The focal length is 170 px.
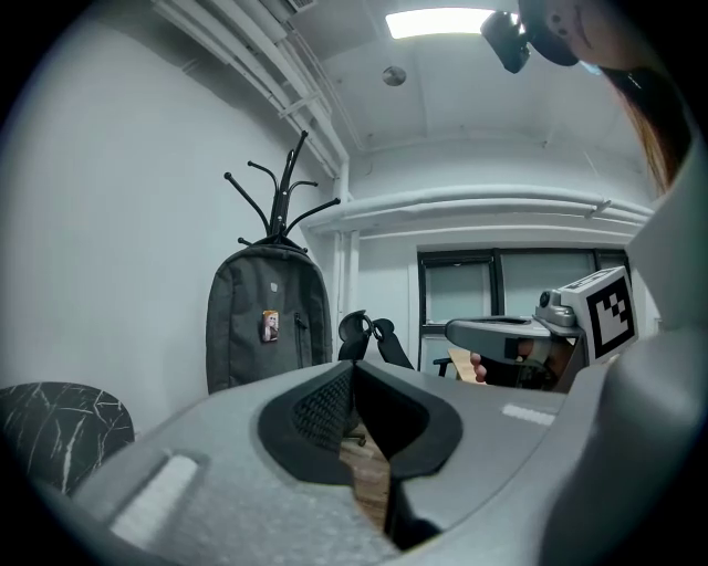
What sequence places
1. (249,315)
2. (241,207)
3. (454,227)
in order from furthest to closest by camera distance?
(454,227) → (241,207) → (249,315)

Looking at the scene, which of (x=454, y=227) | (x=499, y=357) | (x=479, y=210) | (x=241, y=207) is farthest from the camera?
(x=454, y=227)

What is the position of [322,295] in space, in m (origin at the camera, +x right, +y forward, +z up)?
(-0.082, 0.418, -0.037)

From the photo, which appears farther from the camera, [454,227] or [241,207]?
[454,227]

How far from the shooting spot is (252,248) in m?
0.370

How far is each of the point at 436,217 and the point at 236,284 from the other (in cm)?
157.2

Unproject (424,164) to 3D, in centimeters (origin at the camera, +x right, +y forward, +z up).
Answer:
(78.6, 158.2, 132.8)

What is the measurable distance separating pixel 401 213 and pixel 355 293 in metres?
0.874

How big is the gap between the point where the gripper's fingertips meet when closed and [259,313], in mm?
341

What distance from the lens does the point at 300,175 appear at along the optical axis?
1605mm

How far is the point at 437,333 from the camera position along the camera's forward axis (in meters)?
1.712

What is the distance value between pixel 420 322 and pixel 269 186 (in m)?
2.018

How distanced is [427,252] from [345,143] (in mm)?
1649

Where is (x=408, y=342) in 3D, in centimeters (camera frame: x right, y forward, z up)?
(54.3, 157.9, -61.5)

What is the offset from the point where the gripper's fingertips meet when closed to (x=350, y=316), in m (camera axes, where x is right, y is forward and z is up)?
(-0.035, 0.853, -0.156)

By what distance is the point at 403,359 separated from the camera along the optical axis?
4.129 ft

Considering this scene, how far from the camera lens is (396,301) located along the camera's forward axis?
1.664 metres

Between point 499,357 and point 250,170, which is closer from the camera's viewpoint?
point 499,357

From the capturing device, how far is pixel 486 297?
1.629 m

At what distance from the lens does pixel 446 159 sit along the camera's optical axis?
4.923ft

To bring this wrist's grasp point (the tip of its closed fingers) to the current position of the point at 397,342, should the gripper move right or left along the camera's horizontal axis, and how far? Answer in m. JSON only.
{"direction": "right", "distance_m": 0.368}

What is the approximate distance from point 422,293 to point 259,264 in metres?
1.772

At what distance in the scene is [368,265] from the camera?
1.802 meters

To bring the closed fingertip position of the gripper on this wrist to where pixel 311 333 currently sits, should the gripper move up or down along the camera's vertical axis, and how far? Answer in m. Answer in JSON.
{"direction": "down", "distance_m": 0.085}

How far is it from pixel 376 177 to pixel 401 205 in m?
0.734

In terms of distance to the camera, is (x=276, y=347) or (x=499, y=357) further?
(x=276, y=347)

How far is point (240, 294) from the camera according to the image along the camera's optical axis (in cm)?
34.3
